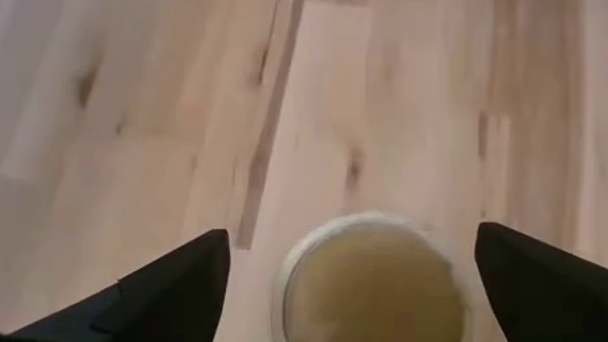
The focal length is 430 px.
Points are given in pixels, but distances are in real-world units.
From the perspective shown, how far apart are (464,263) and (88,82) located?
0.865 ft

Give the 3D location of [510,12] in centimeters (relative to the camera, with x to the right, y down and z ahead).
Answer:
(12.8, -9.8, 26.0)

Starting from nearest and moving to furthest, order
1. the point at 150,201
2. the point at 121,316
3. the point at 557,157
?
the point at 121,316 → the point at 557,157 → the point at 150,201

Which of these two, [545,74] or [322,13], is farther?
[322,13]

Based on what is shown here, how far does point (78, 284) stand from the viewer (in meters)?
0.250

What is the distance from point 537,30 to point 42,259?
0.330 meters

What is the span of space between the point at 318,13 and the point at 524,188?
16.6cm

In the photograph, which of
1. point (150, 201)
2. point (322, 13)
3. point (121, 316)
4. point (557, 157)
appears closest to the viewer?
point (121, 316)

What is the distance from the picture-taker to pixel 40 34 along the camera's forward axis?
0.308m

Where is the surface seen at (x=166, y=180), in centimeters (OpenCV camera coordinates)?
(-8.4, 0.6, 26.1)

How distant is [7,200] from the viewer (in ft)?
0.896

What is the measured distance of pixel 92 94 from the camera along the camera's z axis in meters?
0.287

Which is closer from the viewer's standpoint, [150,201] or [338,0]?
[150,201]

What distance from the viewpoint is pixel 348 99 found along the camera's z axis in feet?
0.850

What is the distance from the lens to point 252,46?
0.279 meters

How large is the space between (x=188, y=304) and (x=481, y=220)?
0.622 feet

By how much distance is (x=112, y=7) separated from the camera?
305 millimetres

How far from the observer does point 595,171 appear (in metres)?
0.226

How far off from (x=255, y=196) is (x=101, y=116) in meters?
0.120

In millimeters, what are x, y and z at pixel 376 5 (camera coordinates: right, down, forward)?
(47, -107, 275)

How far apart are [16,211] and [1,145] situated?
4.9cm

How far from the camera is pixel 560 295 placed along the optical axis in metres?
0.073

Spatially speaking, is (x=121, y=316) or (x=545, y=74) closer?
(x=121, y=316)
